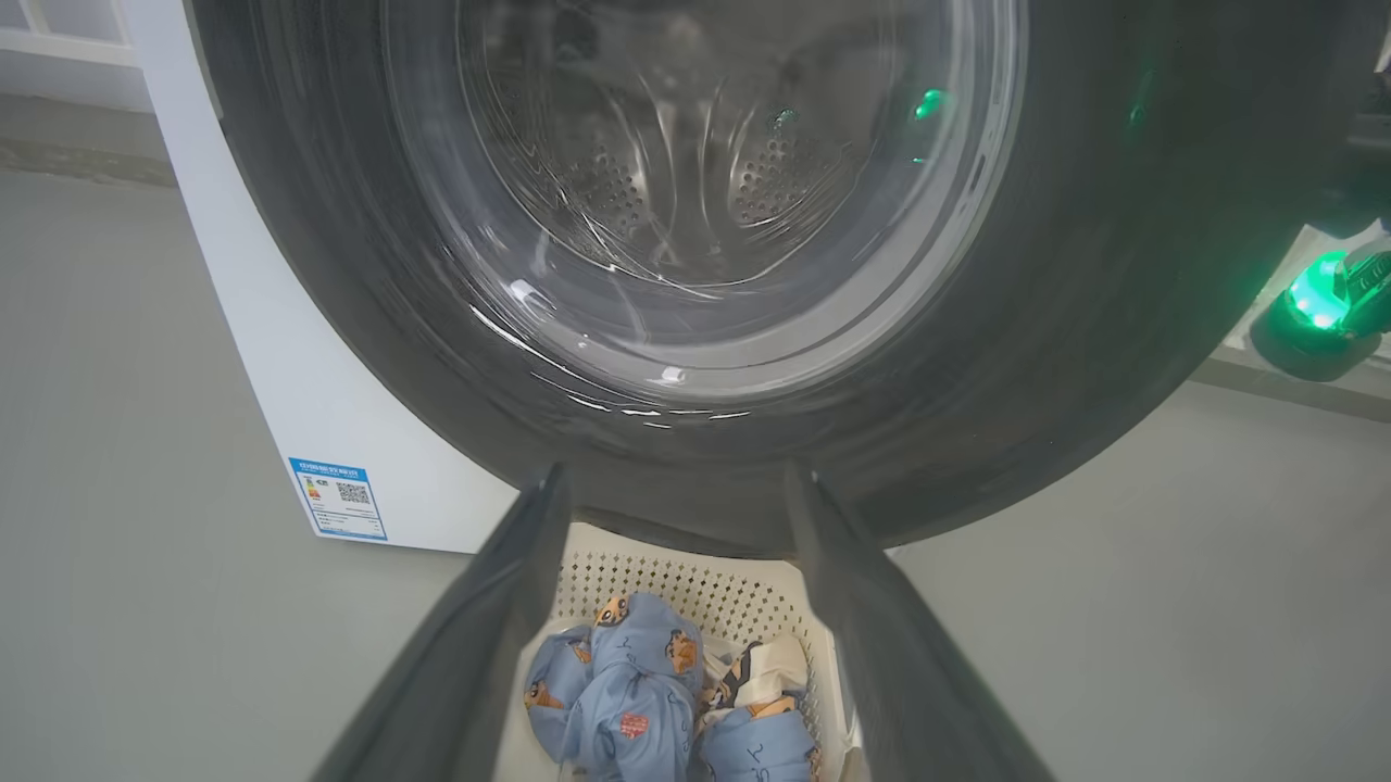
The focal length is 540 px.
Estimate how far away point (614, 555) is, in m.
0.468
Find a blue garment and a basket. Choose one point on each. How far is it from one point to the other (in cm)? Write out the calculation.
Blue garment: pixel (755, 751), depth ≈ 34.6 cm
Basket: pixel (741, 595), depth ≈ 48.0 cm
Offset in the image plane ≈ 4.9 cm
Depth offset = 48.0 - 34.6 = 13.4 cm
Distance = sqrt(offset in the image plane^2 + depth offset^2) = sqrt(4.9^2 + 13.4^2) = 14.3 cm
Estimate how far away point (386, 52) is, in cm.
25.8
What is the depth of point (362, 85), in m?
0.259
